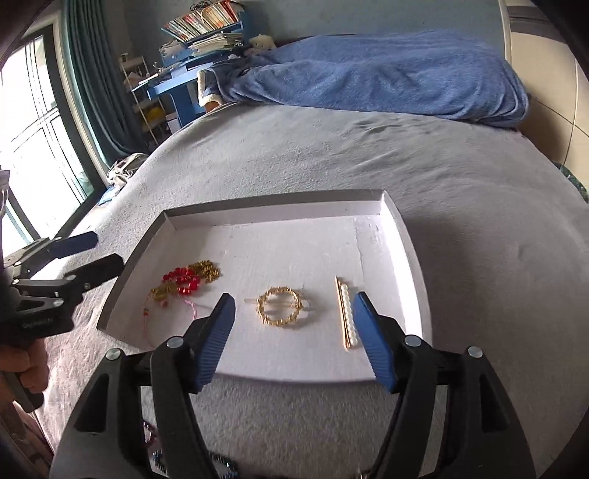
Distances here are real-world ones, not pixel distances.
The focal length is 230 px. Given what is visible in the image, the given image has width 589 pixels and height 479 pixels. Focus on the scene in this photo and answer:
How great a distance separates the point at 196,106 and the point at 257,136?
154.1cm

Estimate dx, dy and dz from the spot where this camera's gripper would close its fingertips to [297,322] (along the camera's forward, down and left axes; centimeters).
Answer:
(5.1, 3.0, -0.4)

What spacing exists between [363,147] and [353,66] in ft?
1.701

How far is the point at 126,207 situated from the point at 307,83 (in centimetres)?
74.9

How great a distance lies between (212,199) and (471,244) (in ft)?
1.222

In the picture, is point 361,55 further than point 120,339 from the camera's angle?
Yes

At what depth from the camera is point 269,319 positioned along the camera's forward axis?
18.2 cm

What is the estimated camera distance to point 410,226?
24.0 cm

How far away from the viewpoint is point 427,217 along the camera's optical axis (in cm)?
24.4

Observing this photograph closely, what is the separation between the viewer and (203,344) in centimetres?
7.1

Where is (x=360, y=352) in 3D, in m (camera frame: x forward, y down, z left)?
(0.153, 0.085, -0.053)

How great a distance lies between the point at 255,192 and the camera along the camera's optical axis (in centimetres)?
34.0

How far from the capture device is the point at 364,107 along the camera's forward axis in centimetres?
67.6

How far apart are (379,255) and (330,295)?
6.6cm

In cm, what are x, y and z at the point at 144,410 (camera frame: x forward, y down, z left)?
(12.8, 15.3, 13.4)

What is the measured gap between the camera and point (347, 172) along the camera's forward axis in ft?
1.129

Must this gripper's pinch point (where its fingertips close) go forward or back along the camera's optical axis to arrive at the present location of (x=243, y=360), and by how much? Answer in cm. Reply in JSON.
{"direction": "forward", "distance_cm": 3.3}

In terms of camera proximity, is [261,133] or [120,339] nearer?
[120,339]

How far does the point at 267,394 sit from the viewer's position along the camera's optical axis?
5.54 inches

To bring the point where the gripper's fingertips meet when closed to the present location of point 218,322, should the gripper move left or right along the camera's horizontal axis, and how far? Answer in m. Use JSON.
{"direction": "left", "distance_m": 0.032}

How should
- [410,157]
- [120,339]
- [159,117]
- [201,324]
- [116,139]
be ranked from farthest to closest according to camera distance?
[159,117] → [116,139] → [410,157] → [120,339] → [201,324]

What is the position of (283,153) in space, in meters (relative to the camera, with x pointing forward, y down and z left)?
(0.423, -0.174, 0.016)

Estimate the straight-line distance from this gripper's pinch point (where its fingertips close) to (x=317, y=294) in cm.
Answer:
7.1

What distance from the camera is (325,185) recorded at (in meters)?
0.326

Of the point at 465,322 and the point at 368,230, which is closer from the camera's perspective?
the point at 465,322

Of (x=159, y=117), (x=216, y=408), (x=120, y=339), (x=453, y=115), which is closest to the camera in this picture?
(x=216, y=408)

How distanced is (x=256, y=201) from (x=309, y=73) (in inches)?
29.99
